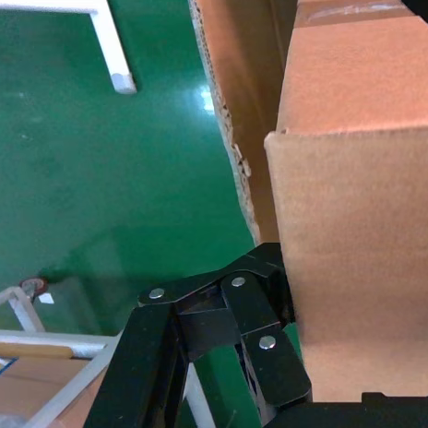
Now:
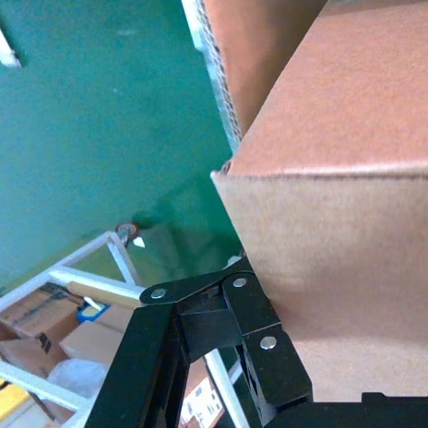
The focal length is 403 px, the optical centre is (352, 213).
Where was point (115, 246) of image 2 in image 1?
[19, 302]
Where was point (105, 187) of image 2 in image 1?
[8, 241]
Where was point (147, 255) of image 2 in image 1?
[55, 311]
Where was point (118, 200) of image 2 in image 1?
[23, 254]
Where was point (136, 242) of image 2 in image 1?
[43, 298]
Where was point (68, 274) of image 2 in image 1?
out of view
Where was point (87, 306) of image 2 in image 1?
out of view
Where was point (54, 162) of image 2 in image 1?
out of view
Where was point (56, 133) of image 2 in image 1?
out of view
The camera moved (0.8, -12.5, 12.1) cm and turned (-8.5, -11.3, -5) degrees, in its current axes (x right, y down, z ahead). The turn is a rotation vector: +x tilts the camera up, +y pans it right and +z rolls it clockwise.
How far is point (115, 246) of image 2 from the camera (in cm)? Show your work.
In image 1: (19, 302)
Lens distortion: too large to triangulate
Depth by eye: about 148.4 cm
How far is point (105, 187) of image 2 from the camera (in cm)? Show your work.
In image 1: (8, 241)
Lens distortion: too large to triangulate
Depth by eye: about 150.2 cm
